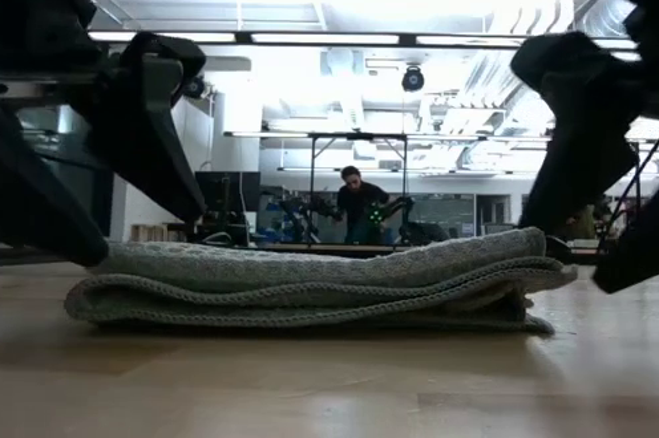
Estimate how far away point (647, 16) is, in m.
0.18
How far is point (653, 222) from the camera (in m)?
0.14
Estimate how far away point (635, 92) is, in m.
0.20
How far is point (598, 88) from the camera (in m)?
0.20
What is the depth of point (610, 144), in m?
0.20
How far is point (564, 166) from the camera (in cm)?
19.2
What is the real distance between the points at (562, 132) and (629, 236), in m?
0.07
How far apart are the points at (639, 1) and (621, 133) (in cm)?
5.7
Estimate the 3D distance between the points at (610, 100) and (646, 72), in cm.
1.9
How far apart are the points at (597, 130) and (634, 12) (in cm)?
5.1
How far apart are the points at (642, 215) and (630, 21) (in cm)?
8.9
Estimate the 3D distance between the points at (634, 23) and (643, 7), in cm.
0.7
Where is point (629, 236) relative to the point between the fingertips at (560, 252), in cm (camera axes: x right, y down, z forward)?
1.3, -0.9, -2.6
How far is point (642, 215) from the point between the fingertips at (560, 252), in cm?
3.6
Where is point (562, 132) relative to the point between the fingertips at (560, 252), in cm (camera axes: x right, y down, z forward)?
1.0, -5.2, 2.3
